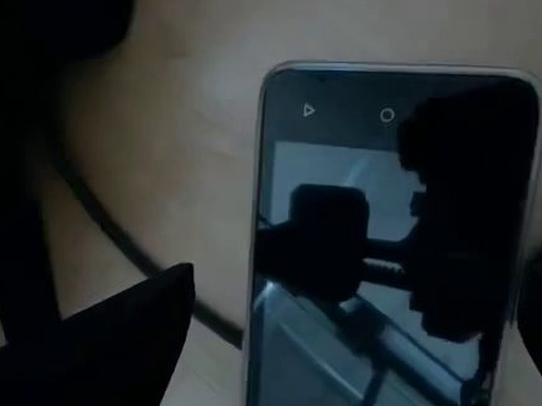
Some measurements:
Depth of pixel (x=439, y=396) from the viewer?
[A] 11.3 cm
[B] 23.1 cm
[A] 11.3 cm

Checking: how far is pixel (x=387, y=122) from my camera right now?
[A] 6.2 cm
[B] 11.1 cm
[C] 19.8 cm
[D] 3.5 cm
[B] 11.1 cm

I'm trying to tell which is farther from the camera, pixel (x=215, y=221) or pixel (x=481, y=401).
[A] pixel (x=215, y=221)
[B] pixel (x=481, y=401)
[A] pixel (x=215, y=221)

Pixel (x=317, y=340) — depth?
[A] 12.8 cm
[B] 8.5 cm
[A] 12.8 cm

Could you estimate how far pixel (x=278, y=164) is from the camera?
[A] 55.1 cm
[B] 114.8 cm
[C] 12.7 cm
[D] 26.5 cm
[C] 12.7 cm

